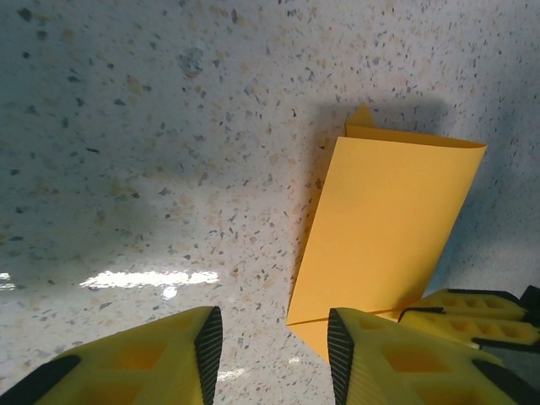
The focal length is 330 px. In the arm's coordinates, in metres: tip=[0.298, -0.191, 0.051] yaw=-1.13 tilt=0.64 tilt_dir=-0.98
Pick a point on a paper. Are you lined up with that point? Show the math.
Paper: pixel (396, 185)
Where the gripper would land, going straight down: (209, 259)
Gap right in the image ≈ 0.090 m
Gap up in the image ≈ 0.016 m
Image right, in the arm's axes = (cos(yaw), sin(yaw)) = (cos(-1.13), sin(-1.13)) = (0.427, -0.904)
Image up, in the arm's axes = (-sin(yaw), cos(yaw)) = (0.904, 0.427)
Move = gap right · image right + gap up · image up = 0.090 · (0.427, -0.904) + 0.016 · (0.904, 0.427) = (0.053, -0.075) m
New position = tip + move = (0.298, -0.191) + (0.053, -0.075) = (0.351, -0.266) m
Distance to move = √(0.053² + (-0.075)²) = 0.092 m
Lined up (within 0.02 m)? 0.092 ≥ 0.02, so no
